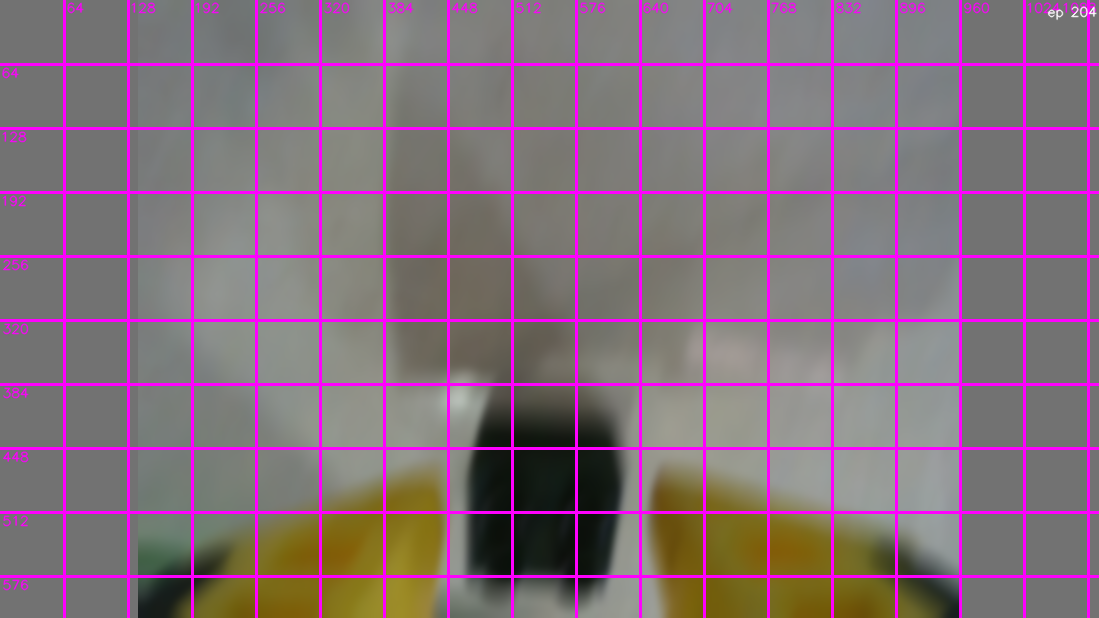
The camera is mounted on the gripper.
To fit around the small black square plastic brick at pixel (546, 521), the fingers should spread thirty-one millimetres.
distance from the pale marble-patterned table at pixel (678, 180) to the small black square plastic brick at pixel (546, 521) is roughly seventy-three millimetres
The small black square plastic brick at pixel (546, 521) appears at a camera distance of one hundred two millimetres.
